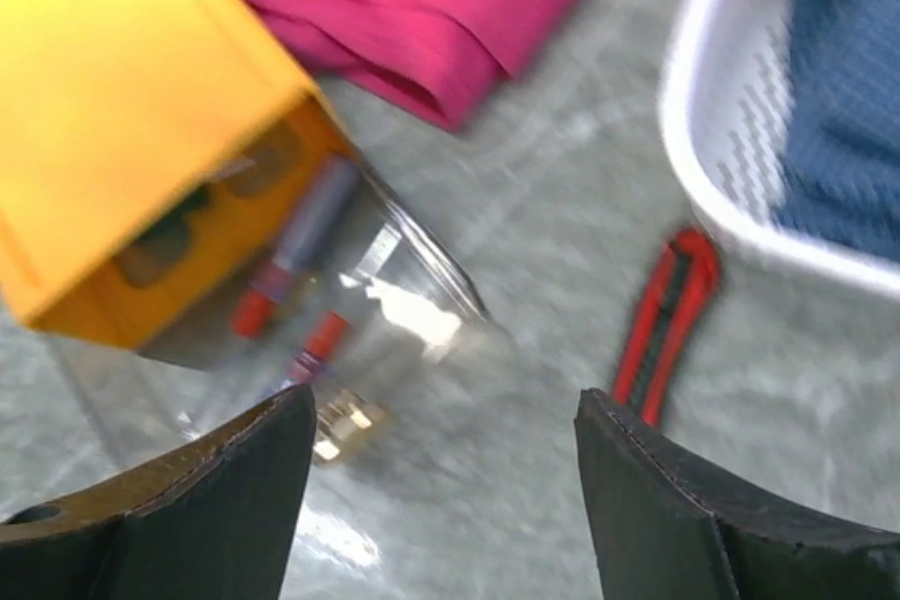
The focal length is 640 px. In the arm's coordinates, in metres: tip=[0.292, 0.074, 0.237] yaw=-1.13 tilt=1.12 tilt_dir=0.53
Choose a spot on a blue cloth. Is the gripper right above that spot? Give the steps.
Blue cloth: pixel (876, 149)
Going straight down, the gripper lands at: (527, 447)
Error right in the image ≈ 0.189 m
Error up in the image ≈ 0.151 m
Image right, in the arm's axes = (cos(yaw), sin(yaw)) = (cos(-1.13), sin(-1.13)) = (0.427, -0.904)
Image up, in the arm's axes = (-sin(yaw), cos(yaw)) = (0.904, 0.427)
Move = error right × image right + error up × image up = 0.189 × (0.427, -0.904) + 0.151 × (0.904, 0.427) = (0.217, -0.106) m
New position = tip + move = (0.292, 0.074) + (0.217, -0.106) = (0.509, -0.032) m
Length of the move = √(0.217² + (-0.106)²) = 0.242 m
Lined up (within 0.02 m)? 0.242 ≥ 0.02, so no
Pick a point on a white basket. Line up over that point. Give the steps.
White basket: pixel (726, 83)
Going straight down, the gripper lands at: (527, 447)
Error right in the image ≈ 0.125 m
Error up in the image ≈ 0.216 m
Image right, in the arm's axes = (cos(yaw), sin(yaw)) = (cos(-1.13), sin(-1.13)) = (0.427, -0.904)
Image up, in the arm's axes = (-sin(yaw), cos(yaw)) = (0.904, 0.427)
Move = error right × image right + error up × image up = 0.125 × (0.427, -0.904) + 0.216 × (0.904, 0.427) = (0.249, -0.021) m
New position = tip + move = (0.292, 0.074) + (0.249, -0.021) = (0.541, 0.053) m
Length of the move = √(0.249² + (-0.021)²) = 0.250 m
Lined up before moving (within 0.02 m)? 0.250 ≥ 0.02, so no
